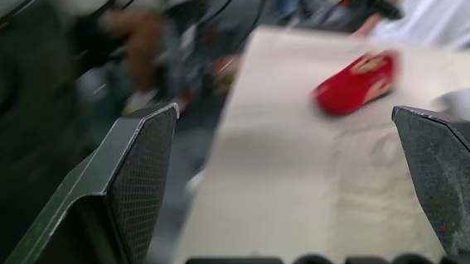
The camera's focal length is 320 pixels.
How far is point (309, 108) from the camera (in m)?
0.502
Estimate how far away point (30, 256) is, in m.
0.051
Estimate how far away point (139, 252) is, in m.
0.070
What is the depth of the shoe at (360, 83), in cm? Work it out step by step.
Physical size ≈ 6.2 cm
Endpoints: (350, 64), (370, 100)
Size in the image = √((370 − 350)² + (100 − 64)²) = 41 px
Depth = focal length × physical size ÷ size in the image = 320 × 6.2 ÷ 41 = 48.4 cm
